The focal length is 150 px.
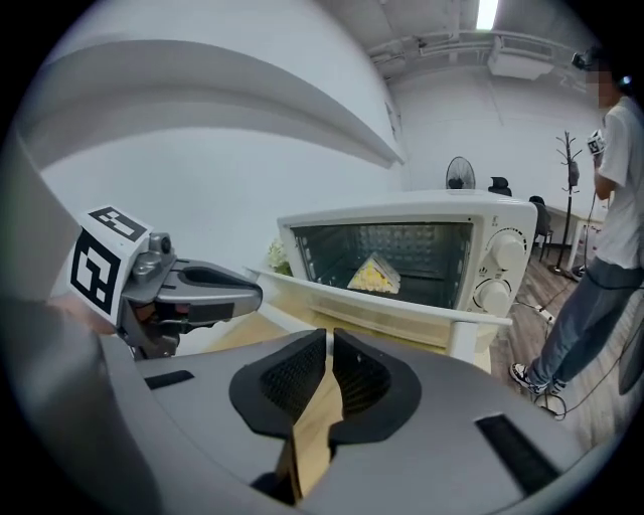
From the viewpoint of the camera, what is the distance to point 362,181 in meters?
1.107

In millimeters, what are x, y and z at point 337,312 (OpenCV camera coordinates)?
(24, 138, 356)

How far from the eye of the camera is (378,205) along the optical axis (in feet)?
0.626

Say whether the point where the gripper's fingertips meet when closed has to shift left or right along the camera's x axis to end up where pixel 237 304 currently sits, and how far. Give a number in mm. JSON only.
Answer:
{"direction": "left", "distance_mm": 79}

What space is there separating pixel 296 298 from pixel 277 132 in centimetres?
62.9

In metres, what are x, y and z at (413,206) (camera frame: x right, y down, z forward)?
(0.103, -0.059, 0.165)

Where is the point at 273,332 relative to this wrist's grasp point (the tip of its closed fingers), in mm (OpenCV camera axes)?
(-139, 152, 261)

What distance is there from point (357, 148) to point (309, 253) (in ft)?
3.640

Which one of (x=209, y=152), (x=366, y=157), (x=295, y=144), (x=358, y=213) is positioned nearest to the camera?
(x=358, y=213)

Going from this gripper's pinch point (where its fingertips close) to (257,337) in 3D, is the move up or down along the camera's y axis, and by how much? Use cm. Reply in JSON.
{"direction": "down", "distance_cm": 16.6}

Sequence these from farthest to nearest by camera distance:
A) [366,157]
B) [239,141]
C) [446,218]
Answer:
[366,157]
[239,141]
[446,218]

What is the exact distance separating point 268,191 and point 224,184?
0.150 metres

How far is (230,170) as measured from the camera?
371 mm

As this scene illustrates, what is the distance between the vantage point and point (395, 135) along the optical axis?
5.572ft

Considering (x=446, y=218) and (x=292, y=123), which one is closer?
(x=446, y=218)

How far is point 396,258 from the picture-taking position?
46.2 cm

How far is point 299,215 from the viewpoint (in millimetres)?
277

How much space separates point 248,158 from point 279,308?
498 millimetres

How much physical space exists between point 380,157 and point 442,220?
1781 mm

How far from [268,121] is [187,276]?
610mm

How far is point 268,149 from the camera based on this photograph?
460 millimetres

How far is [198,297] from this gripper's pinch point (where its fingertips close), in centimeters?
10.2

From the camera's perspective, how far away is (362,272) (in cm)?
29.4

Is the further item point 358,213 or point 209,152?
point 209,152

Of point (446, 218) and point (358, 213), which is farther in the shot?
point (358, 213)

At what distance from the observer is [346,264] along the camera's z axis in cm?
51.9

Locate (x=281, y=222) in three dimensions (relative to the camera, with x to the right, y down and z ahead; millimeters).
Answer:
(-99, -70, 313)
